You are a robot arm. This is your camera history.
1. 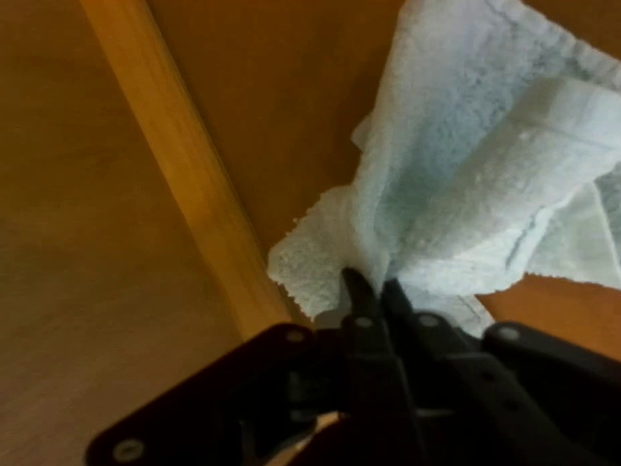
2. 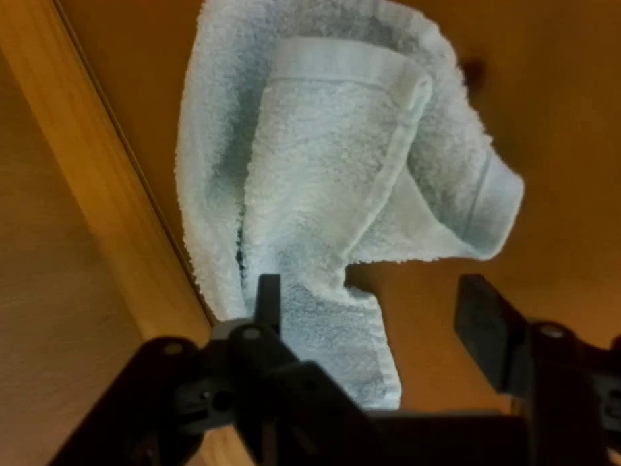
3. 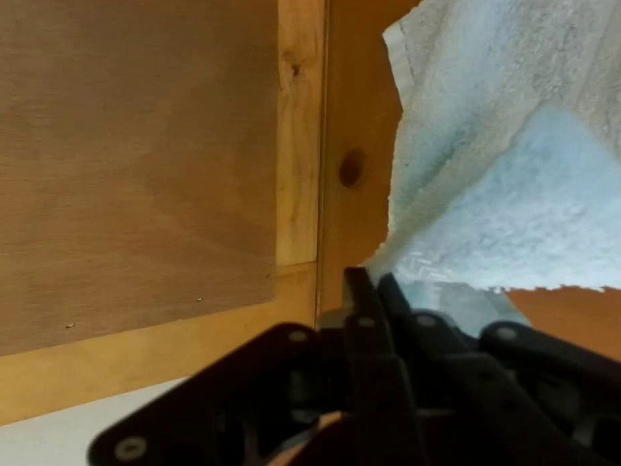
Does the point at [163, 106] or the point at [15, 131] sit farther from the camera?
point at [163, 106]
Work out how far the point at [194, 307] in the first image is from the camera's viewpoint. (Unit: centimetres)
25.5
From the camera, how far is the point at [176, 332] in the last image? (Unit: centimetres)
34.1
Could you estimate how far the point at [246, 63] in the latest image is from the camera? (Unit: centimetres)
33.5
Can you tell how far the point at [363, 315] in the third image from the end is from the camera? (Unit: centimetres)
13.1
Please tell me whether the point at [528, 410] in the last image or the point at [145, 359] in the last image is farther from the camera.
point at [145, 359] in the last image
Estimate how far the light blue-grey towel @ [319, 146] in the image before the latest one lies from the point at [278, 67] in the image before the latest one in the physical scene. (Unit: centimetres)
3.0
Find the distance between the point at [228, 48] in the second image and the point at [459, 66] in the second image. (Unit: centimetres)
8.4
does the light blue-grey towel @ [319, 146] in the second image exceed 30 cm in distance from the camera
No.
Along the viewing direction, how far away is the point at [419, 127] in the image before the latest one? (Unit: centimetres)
16.5
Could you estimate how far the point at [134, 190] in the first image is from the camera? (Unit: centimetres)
24.9
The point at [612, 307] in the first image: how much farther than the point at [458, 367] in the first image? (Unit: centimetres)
10.7
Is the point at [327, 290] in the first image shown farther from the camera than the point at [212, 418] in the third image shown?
Yes.
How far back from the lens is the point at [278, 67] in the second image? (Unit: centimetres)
17.1
